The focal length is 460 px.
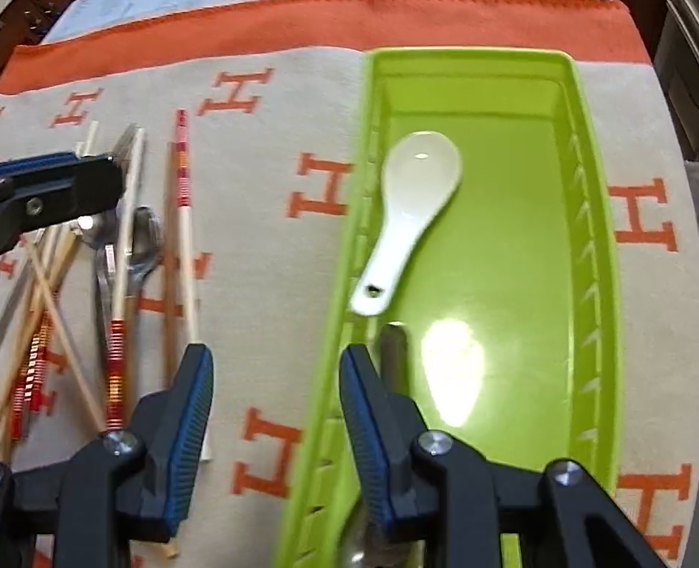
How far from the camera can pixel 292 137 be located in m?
0.26

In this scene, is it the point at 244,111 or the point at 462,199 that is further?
the point at 244,111

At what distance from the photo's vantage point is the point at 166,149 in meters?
0.28

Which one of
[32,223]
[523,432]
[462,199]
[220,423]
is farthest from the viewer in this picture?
[462,199]

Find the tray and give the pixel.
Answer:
(599, 248)

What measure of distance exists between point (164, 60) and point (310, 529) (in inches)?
13.90

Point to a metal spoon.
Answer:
(381, 566)

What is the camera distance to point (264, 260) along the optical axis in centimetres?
23.2

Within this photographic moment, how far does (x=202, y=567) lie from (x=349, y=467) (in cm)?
8.7

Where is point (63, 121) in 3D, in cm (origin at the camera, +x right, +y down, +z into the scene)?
(-24.7, -14.0, 31.9)

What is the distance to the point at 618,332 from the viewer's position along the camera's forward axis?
14.6 centimetres

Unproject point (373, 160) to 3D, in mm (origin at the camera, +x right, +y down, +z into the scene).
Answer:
(12, -58, 211)

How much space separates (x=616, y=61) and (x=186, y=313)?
0.31 metres

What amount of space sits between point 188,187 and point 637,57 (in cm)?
31.4

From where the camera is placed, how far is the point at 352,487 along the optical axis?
0.593 feet

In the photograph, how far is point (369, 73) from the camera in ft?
0.70

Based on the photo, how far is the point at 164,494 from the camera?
0.07 metres

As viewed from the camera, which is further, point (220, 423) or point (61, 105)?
point (61, 105)

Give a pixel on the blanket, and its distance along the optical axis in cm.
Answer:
(267, 248), 23.5 cm

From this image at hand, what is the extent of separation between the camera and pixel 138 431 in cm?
8.2

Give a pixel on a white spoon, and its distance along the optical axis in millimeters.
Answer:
(411,219), 210 millimeters
